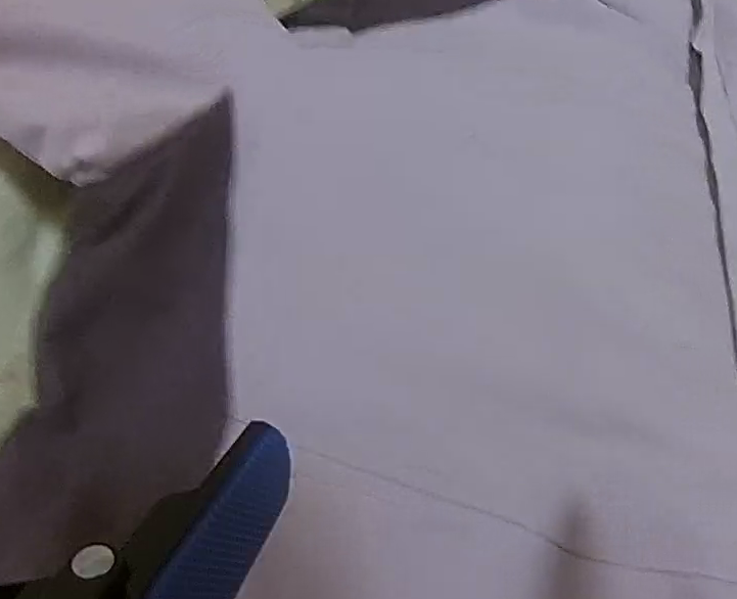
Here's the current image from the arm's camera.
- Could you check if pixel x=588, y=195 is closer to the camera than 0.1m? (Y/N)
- N
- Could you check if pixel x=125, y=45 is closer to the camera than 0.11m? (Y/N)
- N
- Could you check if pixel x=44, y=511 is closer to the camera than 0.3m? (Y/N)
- Y
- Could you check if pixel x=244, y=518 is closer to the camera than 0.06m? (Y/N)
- N
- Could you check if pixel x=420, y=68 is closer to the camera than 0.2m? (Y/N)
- N
